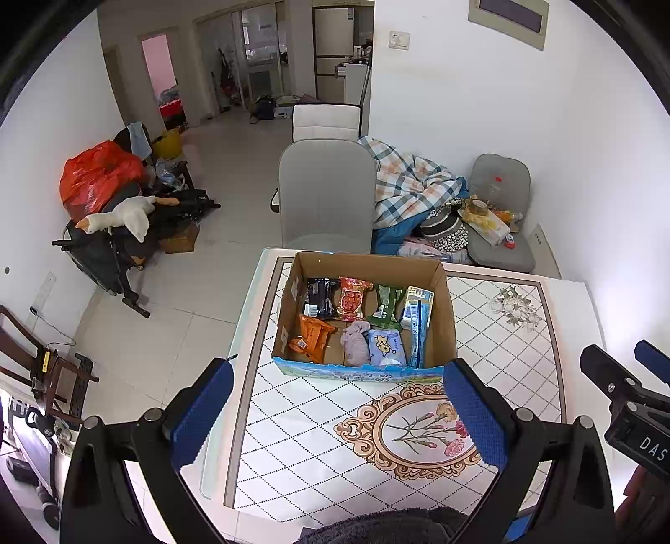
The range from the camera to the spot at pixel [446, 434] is 16.7 inches.
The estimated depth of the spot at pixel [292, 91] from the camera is 120.4 inches.
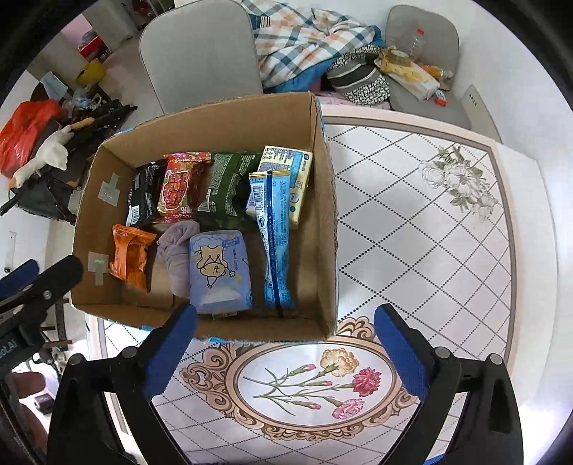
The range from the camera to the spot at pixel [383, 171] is 11.4 inches.
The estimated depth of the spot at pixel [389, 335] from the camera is 3.6 inches.
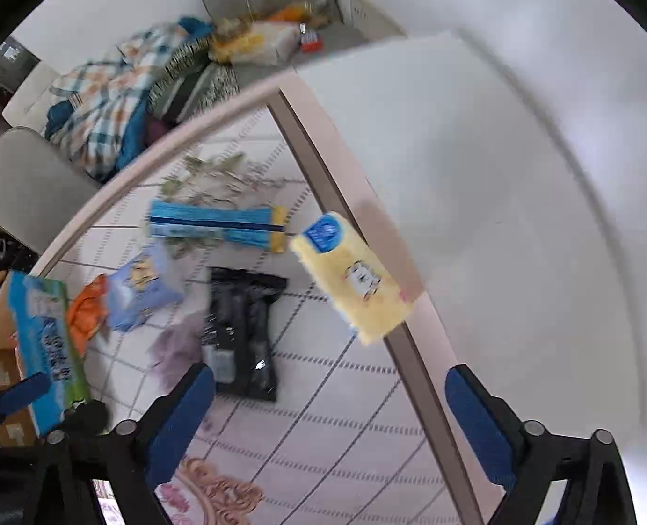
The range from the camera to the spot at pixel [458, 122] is 10.7 inches.
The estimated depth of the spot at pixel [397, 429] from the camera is 8.8 inches.
